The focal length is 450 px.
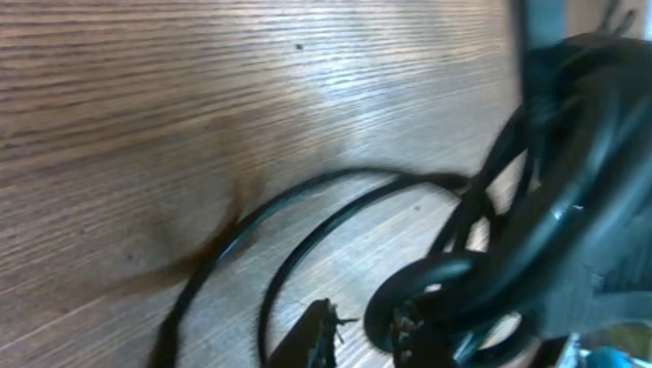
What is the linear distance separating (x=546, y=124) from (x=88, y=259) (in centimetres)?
14.1

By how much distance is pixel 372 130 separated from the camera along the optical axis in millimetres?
244

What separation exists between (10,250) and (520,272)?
0.13 m

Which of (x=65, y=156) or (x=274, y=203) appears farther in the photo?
(x=274, y=203)

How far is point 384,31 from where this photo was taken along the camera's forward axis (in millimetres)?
244

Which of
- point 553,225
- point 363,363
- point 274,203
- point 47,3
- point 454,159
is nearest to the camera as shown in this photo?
point 553,225

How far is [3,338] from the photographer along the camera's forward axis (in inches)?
5.27

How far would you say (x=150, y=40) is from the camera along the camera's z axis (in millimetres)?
153

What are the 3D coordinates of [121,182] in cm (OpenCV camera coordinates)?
(-6.6, -0.1, 15.2)

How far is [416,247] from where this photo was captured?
28.8 centimetres

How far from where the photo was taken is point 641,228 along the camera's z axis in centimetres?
8.8

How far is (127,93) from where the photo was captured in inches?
5.90

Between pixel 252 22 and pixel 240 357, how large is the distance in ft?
0.45

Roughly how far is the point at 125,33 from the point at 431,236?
221 mm

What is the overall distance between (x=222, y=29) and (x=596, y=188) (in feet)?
0.46

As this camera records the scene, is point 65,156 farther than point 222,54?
No

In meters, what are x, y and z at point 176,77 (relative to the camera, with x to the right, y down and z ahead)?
(-0.052, -0.038, 0.161)

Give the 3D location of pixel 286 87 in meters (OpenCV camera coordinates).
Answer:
(-0.017, -0.042, 0.197)

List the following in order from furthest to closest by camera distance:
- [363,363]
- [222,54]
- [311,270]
[363,363] → [311,270] → [222,54]

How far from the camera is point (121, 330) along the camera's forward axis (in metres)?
0.16

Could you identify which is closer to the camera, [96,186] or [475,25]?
[96,186]

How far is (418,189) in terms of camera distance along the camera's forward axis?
283 mm

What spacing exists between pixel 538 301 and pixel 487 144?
0.944 feet
